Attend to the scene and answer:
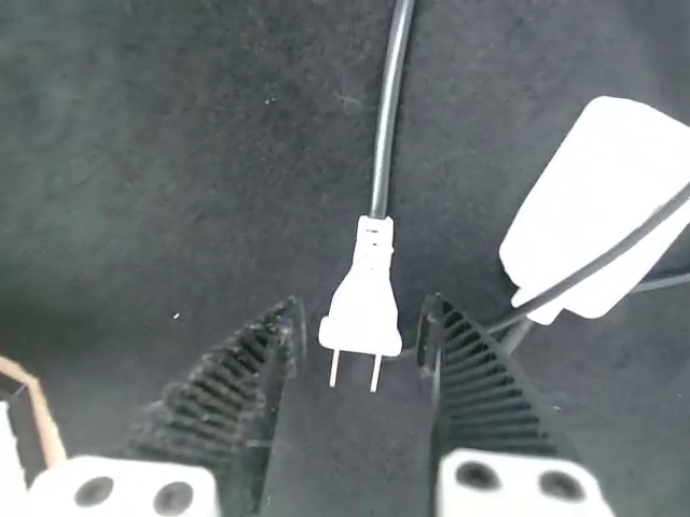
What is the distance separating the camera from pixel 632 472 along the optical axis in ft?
0.549

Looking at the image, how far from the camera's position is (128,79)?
0.126 meters

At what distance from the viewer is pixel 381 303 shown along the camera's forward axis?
12.9cm

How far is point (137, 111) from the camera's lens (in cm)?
12.9

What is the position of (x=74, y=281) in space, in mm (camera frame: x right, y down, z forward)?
(-80, 9, 150)

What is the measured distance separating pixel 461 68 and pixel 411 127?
0.060ft

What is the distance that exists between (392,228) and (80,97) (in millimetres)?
90

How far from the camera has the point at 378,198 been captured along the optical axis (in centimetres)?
13.3

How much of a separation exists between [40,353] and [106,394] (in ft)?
0.082

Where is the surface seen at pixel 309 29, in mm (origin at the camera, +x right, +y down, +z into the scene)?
(-7, -54, 119)

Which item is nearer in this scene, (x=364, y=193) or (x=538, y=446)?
(x=538, y=446)

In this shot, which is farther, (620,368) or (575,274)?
(620,368)

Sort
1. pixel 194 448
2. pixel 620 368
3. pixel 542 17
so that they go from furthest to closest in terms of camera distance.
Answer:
pixel 620 368 → pixel 542 17 → pixel 194 448

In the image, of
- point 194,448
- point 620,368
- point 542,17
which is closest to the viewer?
point 194,448

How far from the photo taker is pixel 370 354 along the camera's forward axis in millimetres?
155

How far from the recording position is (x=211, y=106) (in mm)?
128

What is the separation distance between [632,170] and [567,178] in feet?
0.045

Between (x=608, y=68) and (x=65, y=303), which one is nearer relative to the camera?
(x=608, y=68)

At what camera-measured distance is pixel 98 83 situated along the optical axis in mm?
127

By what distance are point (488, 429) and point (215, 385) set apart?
0.052 m

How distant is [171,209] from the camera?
0.139 m

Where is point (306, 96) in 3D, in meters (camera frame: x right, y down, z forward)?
(-0.008, -0.040, 0.125)
